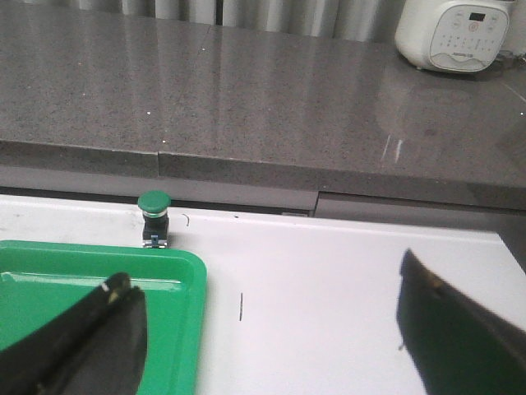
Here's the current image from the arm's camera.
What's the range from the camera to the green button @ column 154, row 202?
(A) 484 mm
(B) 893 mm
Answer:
A
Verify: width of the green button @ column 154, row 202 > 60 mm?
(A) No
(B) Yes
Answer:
A
